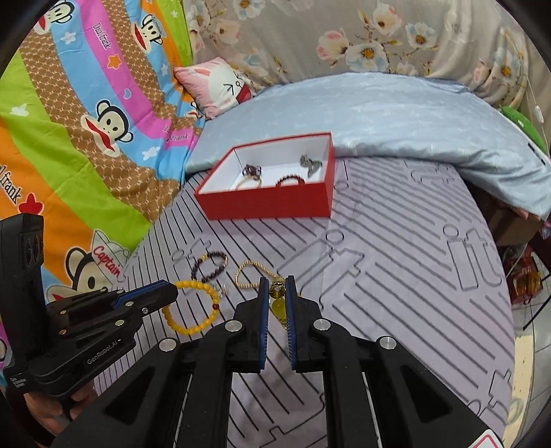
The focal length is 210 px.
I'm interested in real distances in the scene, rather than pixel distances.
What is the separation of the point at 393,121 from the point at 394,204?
0.301m

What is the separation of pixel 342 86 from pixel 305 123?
0.490 metres

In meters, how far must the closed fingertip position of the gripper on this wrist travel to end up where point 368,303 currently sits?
0.135

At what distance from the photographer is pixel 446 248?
0.702 feet

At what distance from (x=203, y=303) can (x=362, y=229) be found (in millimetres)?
243

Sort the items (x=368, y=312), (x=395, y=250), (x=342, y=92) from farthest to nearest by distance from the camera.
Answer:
(x=342, y=92), (x=395, y=250), (x=368, y=312)

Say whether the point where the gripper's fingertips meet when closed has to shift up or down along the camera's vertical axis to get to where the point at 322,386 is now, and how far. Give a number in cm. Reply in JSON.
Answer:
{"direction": "down", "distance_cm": 11.4}

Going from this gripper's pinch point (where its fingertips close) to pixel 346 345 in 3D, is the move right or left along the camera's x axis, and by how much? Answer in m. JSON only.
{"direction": "right", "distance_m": 0.024}

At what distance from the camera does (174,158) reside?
566mm

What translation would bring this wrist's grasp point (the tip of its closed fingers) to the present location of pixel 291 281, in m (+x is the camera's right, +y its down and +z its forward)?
(0.007, -0.010, -0.016)

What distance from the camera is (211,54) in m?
0.858

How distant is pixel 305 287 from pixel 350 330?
0.075m

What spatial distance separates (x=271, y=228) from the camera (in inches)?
13.04

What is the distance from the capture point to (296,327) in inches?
3.13

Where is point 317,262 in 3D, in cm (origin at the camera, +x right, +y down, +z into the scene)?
(5.1, 3.9, 26.7)

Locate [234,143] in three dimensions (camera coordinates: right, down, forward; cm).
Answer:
(-11.7, -24.2, 54.1)

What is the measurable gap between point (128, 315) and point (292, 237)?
23.8cm

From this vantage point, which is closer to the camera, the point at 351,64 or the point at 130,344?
the point at 130,344

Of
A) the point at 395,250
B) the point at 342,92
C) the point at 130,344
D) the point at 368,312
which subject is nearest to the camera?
the point at 130,344

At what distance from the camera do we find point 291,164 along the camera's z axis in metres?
0.454

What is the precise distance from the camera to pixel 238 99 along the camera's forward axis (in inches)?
36.52

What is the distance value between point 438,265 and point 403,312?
7.8 cm

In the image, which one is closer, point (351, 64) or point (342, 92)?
point (342, 92)

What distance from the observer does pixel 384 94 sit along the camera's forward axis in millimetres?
610

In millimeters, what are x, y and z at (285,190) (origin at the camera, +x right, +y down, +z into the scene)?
(11, -57, 293)

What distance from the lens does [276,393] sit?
0.559 ft
